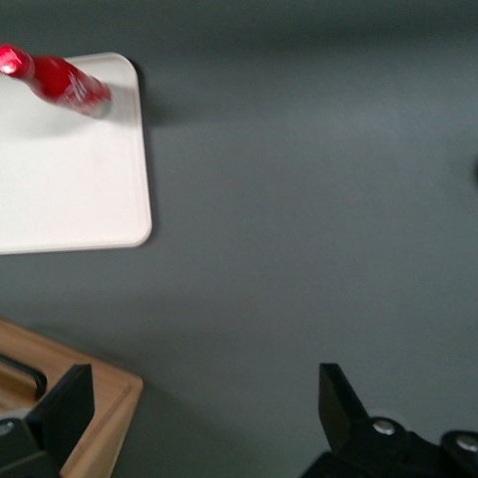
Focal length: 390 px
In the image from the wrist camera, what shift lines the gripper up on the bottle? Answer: 17.8 cm left and 19.4 cm up in the gripper's frame.
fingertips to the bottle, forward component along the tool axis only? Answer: 28.1 cm along the approach axis.
